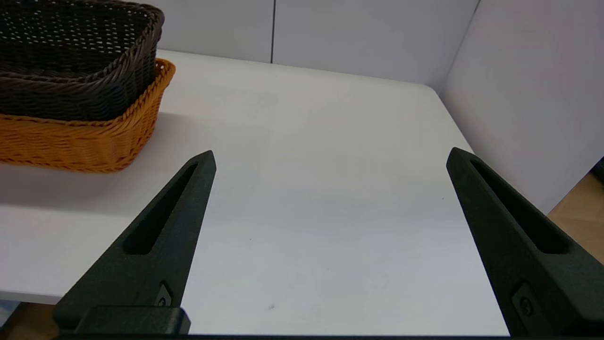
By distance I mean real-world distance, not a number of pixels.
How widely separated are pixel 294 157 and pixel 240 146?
0.259ft

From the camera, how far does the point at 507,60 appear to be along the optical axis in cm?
49.0

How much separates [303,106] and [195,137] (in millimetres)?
205

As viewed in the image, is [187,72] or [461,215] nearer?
[461,215]

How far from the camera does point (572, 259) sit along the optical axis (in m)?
0.075

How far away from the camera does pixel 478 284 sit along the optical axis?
29.5 centimetres

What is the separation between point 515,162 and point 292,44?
479 mm

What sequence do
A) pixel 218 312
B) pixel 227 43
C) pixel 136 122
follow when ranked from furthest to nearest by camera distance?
pixel 227 43, pixel 136 122, pixel 218 312

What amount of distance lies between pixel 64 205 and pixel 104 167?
0.058 meters

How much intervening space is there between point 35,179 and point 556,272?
0.458 m

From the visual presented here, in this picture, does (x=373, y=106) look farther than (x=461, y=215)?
Yes

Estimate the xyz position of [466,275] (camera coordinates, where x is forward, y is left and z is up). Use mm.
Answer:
(302, -163, -103)

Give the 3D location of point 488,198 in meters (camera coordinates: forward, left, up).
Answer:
(0.097, -0.059, -0.008)

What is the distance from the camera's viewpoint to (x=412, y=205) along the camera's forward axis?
37.5 cm

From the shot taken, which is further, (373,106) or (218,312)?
(373,106)

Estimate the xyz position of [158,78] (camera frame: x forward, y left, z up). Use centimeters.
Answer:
(40.7, 19.3, 12.5)

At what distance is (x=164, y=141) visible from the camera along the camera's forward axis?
0.429 meters

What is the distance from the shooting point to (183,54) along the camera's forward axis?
696 mm

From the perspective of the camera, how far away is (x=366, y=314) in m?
0.262

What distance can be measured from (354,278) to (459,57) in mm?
564

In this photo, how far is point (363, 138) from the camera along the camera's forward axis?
0.488 m

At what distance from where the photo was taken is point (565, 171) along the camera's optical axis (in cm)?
37.7

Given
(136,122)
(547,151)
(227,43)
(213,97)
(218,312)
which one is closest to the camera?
(218,312)
